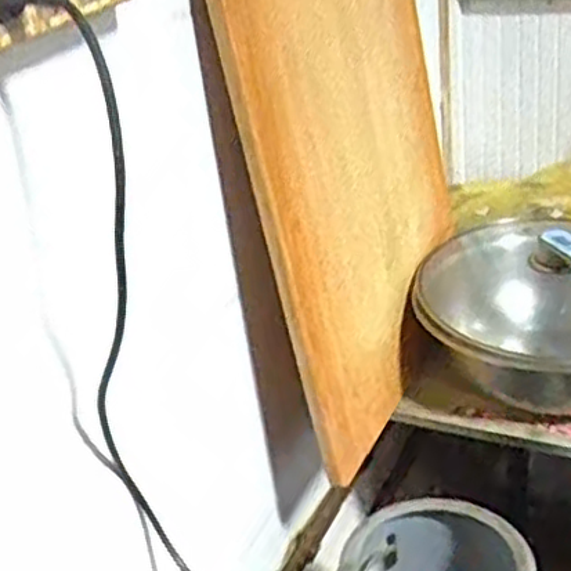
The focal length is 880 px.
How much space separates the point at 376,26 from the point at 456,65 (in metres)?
0.555

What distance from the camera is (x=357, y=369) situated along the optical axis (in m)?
1.015

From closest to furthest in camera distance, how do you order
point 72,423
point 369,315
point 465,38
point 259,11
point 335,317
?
point 72,423 → point 259,11 → point 335,317 → point 369,315 → point 465,38

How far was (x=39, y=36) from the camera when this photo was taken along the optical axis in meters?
0.568

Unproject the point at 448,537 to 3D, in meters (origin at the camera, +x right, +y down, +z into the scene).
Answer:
(0.176, 0.270, 0.962)

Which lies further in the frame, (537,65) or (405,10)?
(537,65)

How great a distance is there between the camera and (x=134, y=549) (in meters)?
0.799

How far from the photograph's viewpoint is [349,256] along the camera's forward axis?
3.297 feet

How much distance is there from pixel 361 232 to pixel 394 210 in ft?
0.322

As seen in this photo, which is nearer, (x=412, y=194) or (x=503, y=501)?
(x=412, y=194)

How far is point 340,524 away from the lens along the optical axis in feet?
4.284

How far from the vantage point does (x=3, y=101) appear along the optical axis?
0.598 metres

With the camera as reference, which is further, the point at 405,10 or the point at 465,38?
the point at 465,38

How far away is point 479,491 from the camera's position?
1.661 meters

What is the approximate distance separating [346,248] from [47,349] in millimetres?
410

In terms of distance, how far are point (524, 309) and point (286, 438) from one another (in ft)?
1.267

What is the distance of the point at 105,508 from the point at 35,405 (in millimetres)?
128

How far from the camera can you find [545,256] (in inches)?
41.76

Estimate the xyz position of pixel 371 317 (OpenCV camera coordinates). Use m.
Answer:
(0.105, 0.038, 1.074)

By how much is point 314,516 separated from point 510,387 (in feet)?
1.004

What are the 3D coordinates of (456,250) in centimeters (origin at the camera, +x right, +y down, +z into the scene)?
(24.1, -4.9, 123.0)

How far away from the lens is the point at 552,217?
1277 mm

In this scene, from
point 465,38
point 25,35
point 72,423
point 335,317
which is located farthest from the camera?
point 465,38
